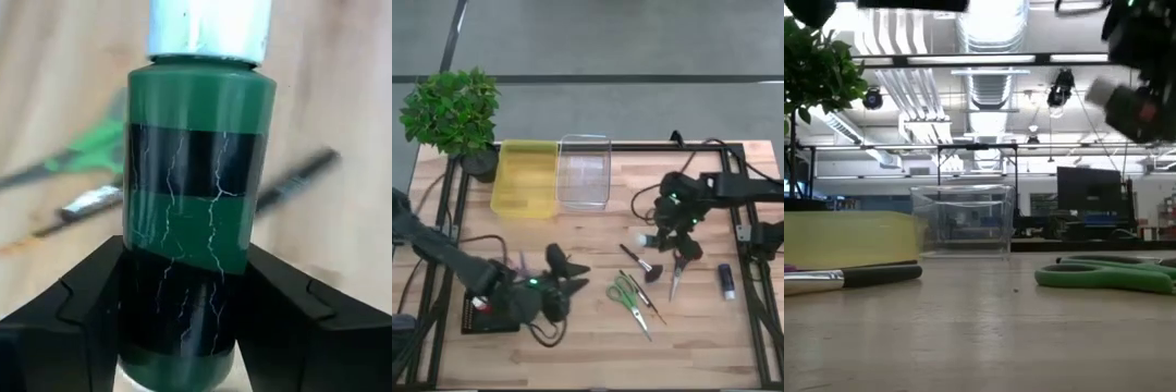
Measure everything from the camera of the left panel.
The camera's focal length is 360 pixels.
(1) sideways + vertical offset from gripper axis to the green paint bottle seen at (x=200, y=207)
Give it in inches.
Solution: Right by 0 in and up by 1 in.
